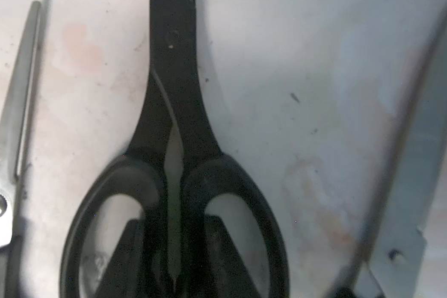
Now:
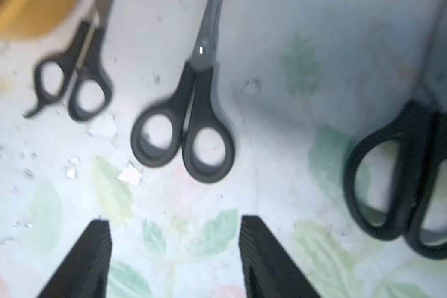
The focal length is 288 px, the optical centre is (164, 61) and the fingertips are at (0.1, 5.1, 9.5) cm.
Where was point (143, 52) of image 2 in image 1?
out of view
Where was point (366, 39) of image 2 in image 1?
[283, 184]
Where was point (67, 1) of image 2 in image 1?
out of view
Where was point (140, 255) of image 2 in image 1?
out of view
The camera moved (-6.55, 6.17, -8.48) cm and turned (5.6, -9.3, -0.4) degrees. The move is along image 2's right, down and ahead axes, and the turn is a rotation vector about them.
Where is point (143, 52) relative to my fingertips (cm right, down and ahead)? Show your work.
In image 1: out of view, so can't triangulate
Estimated depth: about 19.5 cm
Right of the camera = (x - centre x) * depth / focal length = (143 - 164) * 19.5 / 288 = -1.4 cm
Down from the camera = (y - centre y) * depth / focal length = (52 - 61) * 19.5 / 288 = -0.6 cm
From the fingertips = (right, down, depth) - fingertips = (-1.4, -0.6, 19.5) - (0.1, 5.1, 9.5) = (-1.5, -5.7, 10.0) cm
Is that point where the fingertips would close? no
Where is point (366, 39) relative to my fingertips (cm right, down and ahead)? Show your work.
In image 1: (283, 184)
Lens distortion: small
With the camera's turn undone = (283, 184) rotated by (-5.6, 9.3, 0.4) degrees = (349, 233)
Disparity in y = 233 - 39 = 194 px
Pixels from centre = 233 - 61 = 172 px
Depth = (focal length * move down - pixels from centre * move ahead) / disparity = (288 * 6.17 - 172 * (-8.48)) / 194 = (1776.96 - (-1458.56)) / 194 = 3235.52 / 194 = 16.7 cm
Right of the camera = (x - centre x) * depth / focal length = (366 - 164) * 16.7 / 288 = 11.7 cm
Down from the camera = (y - centre y) * depth / focal length = (39 - 61) * 16.7 / 288 = -1.3 cm
From the fingertips = (right, down, depth) - fingertips = (11.7, -1.3, 16.7) - (0.1, 5.1, 9.5) = (11.6, -6.4, 7.2) cm
Is that point where the fingertips would close? no
